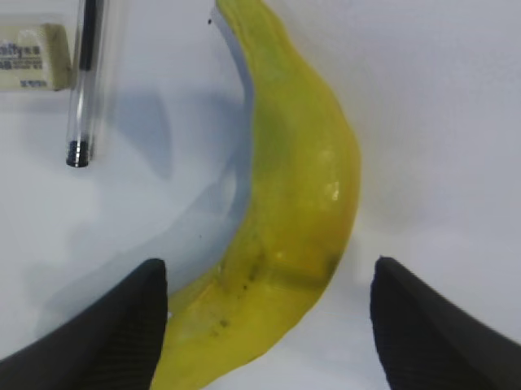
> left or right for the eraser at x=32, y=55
left
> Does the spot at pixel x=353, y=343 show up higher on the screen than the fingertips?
no
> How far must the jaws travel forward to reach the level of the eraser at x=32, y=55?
approx. 0.042 m
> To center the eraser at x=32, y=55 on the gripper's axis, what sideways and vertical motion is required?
0.080 m left and 0.064 m up
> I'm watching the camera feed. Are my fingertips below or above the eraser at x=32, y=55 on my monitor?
below
